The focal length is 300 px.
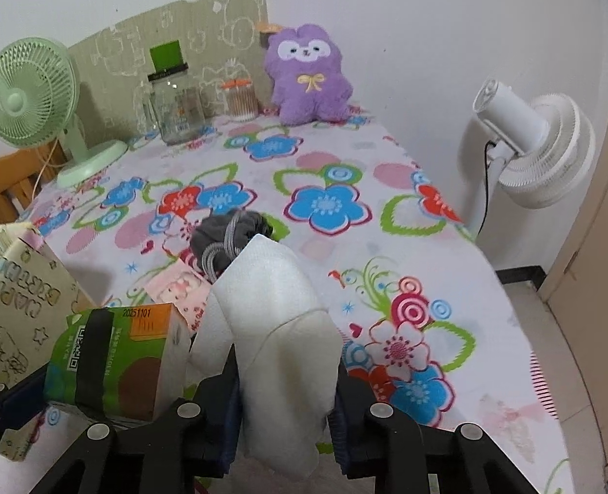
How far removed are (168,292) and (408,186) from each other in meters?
0.257

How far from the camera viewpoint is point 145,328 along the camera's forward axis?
0.356ft

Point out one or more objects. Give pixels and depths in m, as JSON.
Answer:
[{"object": "grey drawstring pouch", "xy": [224, 232], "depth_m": 0.214}, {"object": "white folded cloth", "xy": [282, 334], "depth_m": 0.098}, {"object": "purple plush toy", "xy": [311, 81], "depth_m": 0.442}, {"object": "green tissue pack", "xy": [116, 359], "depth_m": 0.099}]

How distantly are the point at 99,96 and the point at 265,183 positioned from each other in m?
0.532

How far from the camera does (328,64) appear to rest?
0.447m

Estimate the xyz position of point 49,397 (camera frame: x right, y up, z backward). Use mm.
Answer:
(-118, -67, -88)

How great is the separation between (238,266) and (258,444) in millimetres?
71

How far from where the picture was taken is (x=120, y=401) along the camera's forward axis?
3.45 inches

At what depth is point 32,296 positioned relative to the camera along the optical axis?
132 mm

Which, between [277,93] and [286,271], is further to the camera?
[277,93]

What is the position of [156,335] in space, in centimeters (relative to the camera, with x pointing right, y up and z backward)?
(-5.9, -3.5, -10.7)

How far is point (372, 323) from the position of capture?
0.185 meters

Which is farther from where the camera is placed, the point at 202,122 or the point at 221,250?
the point at 202,122

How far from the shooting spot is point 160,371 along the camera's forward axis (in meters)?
0.097

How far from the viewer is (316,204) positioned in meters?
0.290

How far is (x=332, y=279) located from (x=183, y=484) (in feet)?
0.581

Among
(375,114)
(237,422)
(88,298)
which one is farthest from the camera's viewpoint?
(375,114)

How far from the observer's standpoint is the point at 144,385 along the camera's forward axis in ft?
0.303
